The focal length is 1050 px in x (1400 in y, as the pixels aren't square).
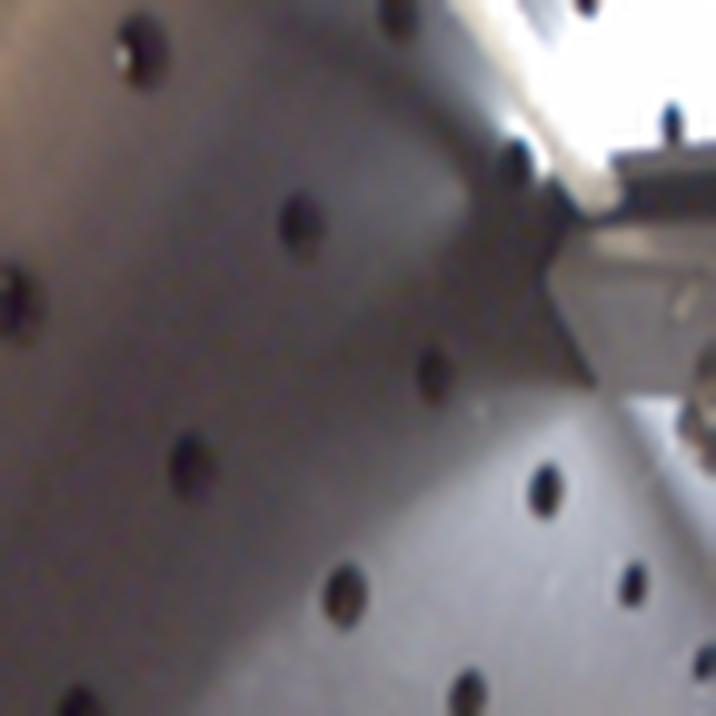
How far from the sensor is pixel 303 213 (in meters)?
0.13

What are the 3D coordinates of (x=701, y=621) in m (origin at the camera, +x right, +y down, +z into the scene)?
(0.059, 0.035, 0.173)

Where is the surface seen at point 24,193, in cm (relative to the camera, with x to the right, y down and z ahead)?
(-3.4, -1.2, 10.4)

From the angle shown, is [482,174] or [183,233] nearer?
[183,233]

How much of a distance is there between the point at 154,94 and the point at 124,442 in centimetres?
2.9

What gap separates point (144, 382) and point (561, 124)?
0.192 ft

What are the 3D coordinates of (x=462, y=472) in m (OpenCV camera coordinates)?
(0.014, 0.012, 0.139)

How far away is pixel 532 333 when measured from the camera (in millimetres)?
145

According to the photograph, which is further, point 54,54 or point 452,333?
point 452,333

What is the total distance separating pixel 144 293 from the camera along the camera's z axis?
11.2cm

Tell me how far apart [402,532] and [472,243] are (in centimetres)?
3.0

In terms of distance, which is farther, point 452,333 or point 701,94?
point 701,94

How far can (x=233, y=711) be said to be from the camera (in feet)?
0.40

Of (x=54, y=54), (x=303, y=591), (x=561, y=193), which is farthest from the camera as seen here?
(x=561, y=193)

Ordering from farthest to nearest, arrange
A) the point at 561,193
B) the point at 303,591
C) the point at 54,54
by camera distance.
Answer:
1. the point at 561,193
2. the point at 303,591
3. the point at 54,54

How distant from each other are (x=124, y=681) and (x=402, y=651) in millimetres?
39

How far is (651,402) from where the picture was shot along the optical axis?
16.1 cm

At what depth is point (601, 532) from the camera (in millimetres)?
156

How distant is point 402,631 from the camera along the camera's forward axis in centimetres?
13.5

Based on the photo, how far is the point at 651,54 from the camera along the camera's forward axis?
6.20 inches

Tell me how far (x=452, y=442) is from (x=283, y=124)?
0.131 ft

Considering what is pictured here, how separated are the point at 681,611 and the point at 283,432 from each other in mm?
83

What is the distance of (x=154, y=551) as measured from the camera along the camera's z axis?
0.11 m
